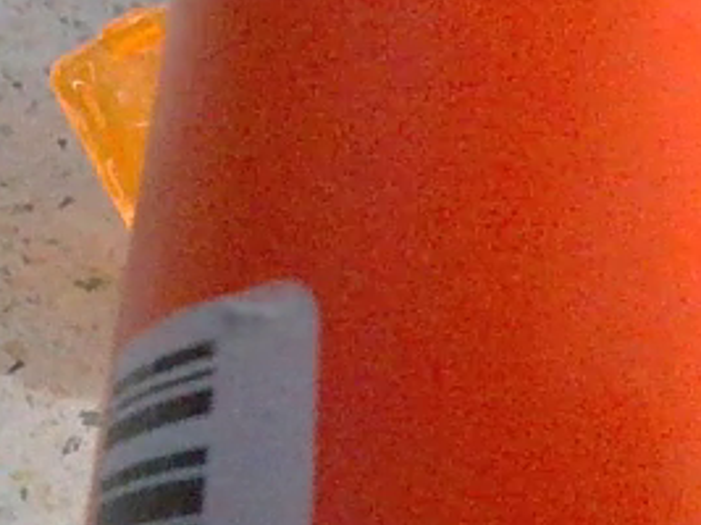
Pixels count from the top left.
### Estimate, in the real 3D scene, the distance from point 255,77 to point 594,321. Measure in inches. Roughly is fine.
1 in

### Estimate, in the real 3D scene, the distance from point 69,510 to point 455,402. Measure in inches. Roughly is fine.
6 in

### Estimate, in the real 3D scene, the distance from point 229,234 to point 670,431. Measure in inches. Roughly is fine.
1 in

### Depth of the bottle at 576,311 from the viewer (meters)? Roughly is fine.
0.04 m

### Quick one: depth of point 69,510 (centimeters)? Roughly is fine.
17 cm

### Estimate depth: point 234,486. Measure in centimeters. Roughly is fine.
5 cm

